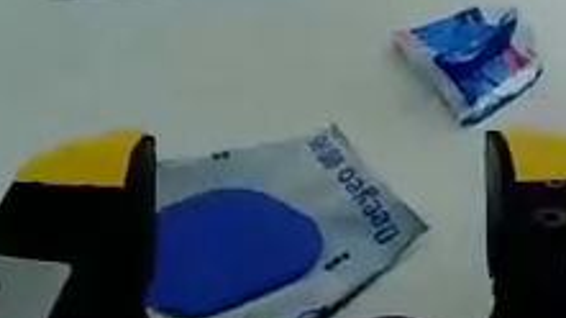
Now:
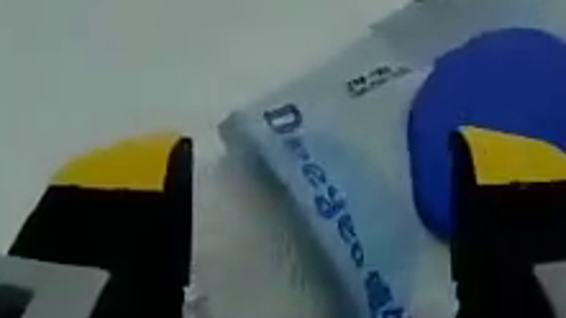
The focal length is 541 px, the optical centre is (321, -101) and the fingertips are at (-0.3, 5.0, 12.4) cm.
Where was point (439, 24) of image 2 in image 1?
[174, 183]
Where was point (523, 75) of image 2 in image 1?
[234, 220]
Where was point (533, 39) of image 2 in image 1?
[254, 198]
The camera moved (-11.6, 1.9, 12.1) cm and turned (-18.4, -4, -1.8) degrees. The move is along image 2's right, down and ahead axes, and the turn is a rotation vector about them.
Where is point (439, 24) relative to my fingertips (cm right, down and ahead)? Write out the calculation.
Same point in image 1: (174, 183)
Lens distortion: too large to triangulate
Depth ≈ 20.5 cm
Right of the camera ≈ 4.6 cm
Down from the camera ≈ 4.9 cm
Offset = (right, down, depth) - fingertips = (4.6, 4.9, 20.5) - (-0.3, 5.0, 12.4) = (4.9, -0.1, 8.1) cm
Between the fingers? no
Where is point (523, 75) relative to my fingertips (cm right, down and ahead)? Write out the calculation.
Same point in image 1: (234, 220)
Lens distortion: too large to triangulate
Depth ≈ 20.0 cm
Right of the camera ≈ 8.2 cm
Down from the camera ≈ 7.1 cm
Offset = (right, down, depth) - fingertips = (8.2, 7.1, 20.0) - (-0.3, 5.0, 12.4) = (8.5, 2.1, 7.6) cm
Between the fingers? no
